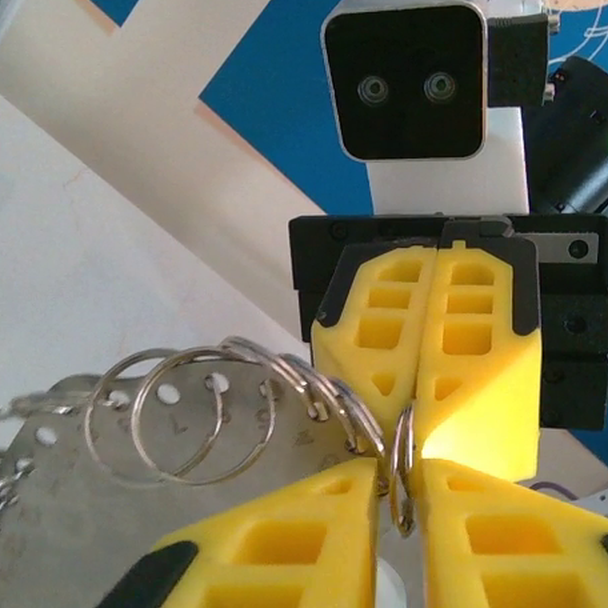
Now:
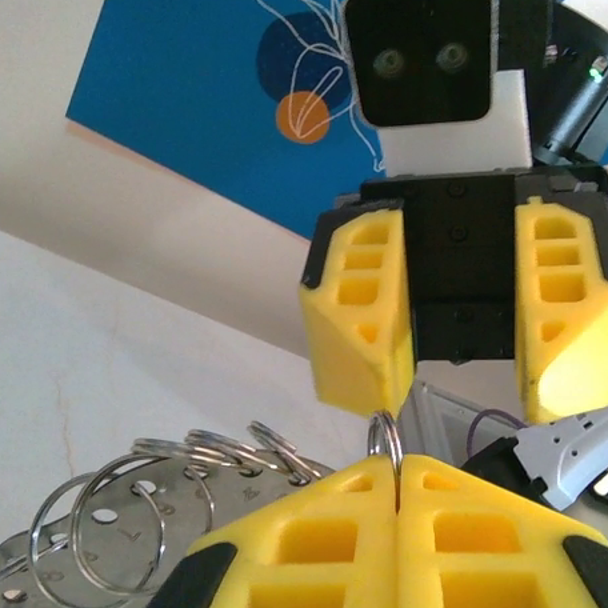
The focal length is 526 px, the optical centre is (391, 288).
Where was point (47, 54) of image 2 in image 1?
[201, 38]
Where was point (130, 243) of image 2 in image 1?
[216, 228]
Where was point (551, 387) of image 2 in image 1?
moved
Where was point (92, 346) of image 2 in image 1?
[161, 307]
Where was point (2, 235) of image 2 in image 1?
[107, 187]
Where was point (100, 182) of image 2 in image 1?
[208, 163]
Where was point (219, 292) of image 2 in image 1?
[284, 297]
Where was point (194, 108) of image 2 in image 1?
[315, 116]
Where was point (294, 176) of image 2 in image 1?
hidden
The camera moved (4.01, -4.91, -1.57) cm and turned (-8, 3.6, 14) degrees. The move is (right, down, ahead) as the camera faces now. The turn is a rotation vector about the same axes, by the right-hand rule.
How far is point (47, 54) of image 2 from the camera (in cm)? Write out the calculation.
Same point in image 1: (201, 38)
Lens distortion: small
Corrected for the turn = (201, 38) rotated by (8, -3.6, -14) degrees = (76, -2)
Parallax in y = -2 − 54 = -56 px
Pixels from centre = -2 − 288 = -290 px
Depth = (focal length × move down − pixels from centre × move ahead) ÷ parallax = (526 × (-4.91) − (-290) × (-1.57)) ÷ (-56) = (-2582.66 − 455.3) ÷ (-56) = -3037.96 ÷ (-56) = 54.2 cm
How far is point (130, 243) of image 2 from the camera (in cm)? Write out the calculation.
Same point in image 1: (216, 228)
Lens distortion: small
Corrected for the turn = (216, 228) rotated by (8, -3.6, -14) degrees = (156, 201)
Parallax in y = 201 − 243 = -42 px
Pixels from centre = 201 − 288 = -87 px
Depth = (focal length × move down − pixels from centre × move ahead) ÷ parallax = (526 × (-4.91) − (-87) × (-1.57)) ÷ (-42) = (-2582.66 − 136.59) ÷ (-42) = -2719.25 ÷ (-42) = 64.7 cm
